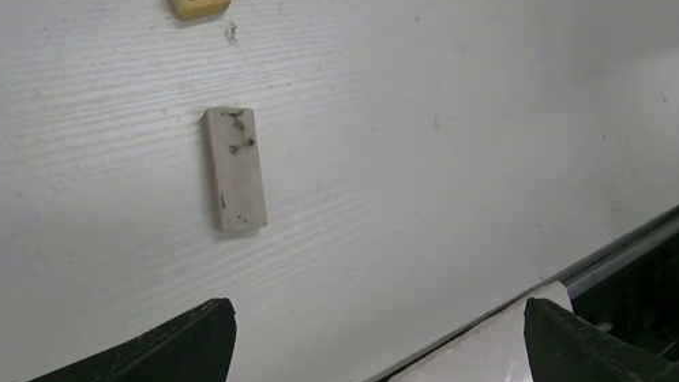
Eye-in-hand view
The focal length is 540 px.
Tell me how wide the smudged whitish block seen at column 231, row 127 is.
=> About 0.8 in, judging by the image.
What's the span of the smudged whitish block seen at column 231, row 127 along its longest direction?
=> Estimated 2.1 in.
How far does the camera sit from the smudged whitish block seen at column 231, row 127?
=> The depth is 9.2 in.
